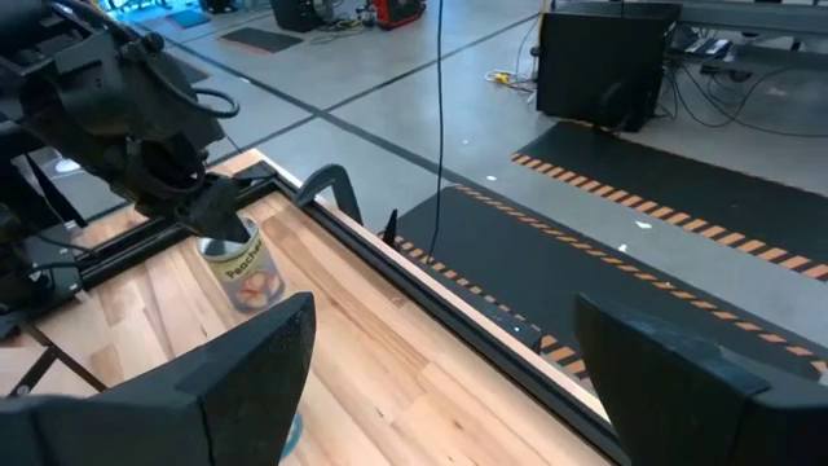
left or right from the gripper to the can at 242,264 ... left
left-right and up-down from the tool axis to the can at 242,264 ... 203 millimeters to the left, 144 millimeters down
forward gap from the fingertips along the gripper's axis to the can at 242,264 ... 341 millimeters
